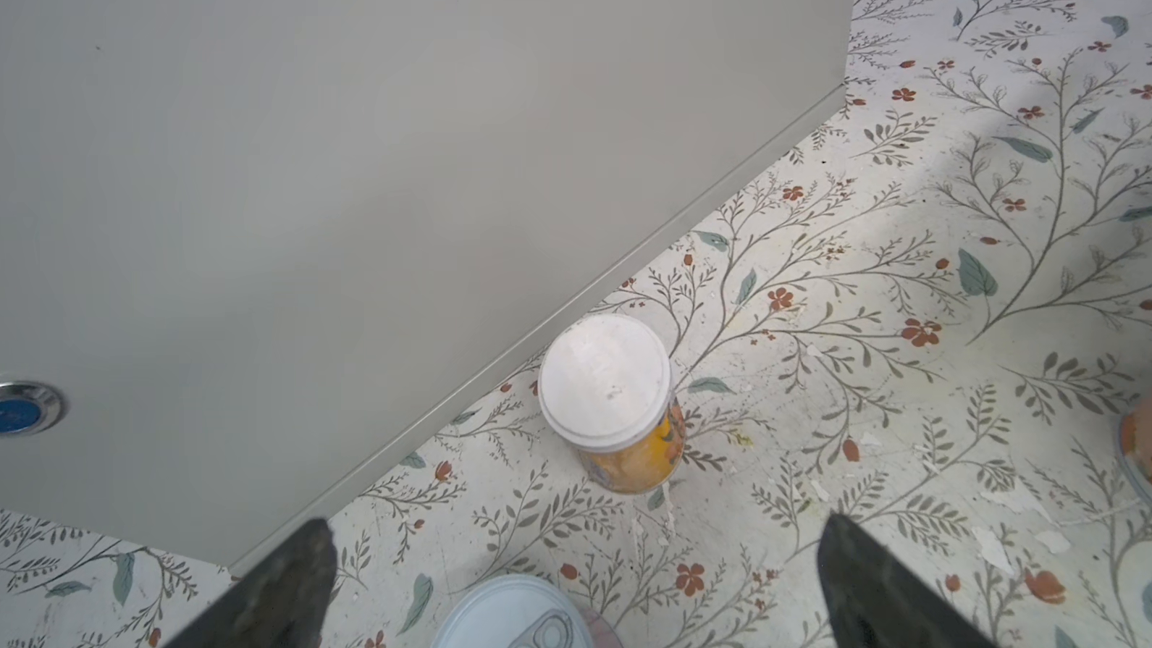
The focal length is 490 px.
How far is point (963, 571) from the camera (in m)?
0.211
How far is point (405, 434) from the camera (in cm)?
31.5
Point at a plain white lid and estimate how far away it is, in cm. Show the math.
Position in the image: (604, 375)
Edges: (604, 314), (604, 452)
Size in pixels = 452 - 314 = 138 px
Physical size ≈ 6.4 cm
Depth = focal length × physical size / size in pixels = 490 × 6.4 / 138 = 22.7 cm
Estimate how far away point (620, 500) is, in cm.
27.1
